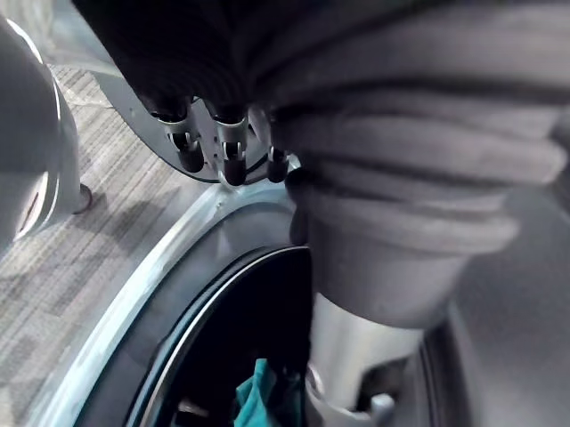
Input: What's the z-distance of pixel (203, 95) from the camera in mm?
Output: 83 mm
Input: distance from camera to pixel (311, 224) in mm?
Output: 76 mm
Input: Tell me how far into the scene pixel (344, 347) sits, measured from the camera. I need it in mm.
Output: 82 mm
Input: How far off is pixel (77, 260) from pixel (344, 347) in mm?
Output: 706 mm
